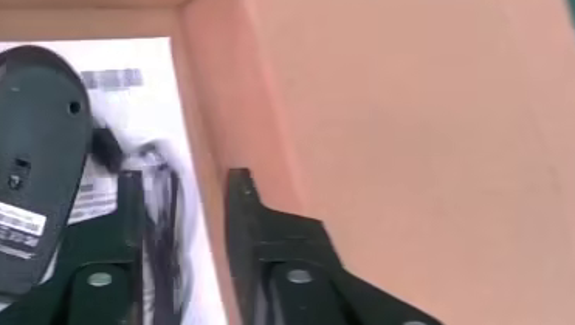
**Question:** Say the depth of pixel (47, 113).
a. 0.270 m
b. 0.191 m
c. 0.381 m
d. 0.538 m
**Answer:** a.

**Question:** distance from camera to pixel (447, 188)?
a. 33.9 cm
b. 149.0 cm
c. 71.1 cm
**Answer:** a.

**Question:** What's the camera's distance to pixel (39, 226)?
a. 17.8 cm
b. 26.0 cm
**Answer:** b.

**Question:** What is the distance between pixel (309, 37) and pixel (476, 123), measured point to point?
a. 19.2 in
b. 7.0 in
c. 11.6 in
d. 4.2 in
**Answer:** d.

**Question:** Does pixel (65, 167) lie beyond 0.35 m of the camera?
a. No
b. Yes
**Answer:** a.

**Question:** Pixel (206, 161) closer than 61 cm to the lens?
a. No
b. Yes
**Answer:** b.

